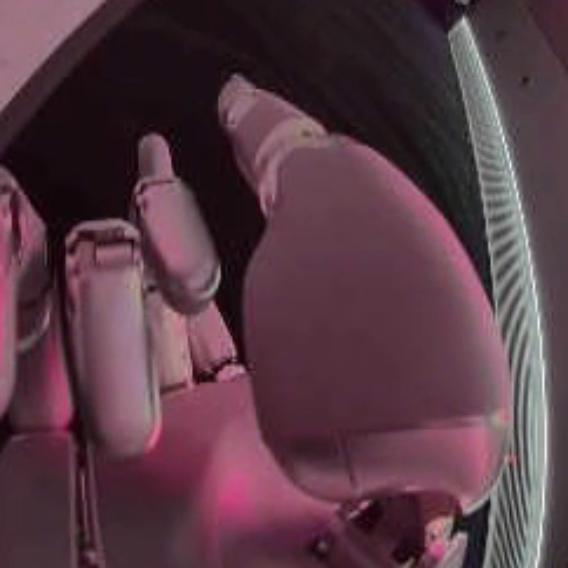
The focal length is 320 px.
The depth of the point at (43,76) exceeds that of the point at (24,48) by 0.05 m.
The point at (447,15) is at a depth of 1.95 m.
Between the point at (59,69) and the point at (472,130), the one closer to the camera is the point at (59,69).
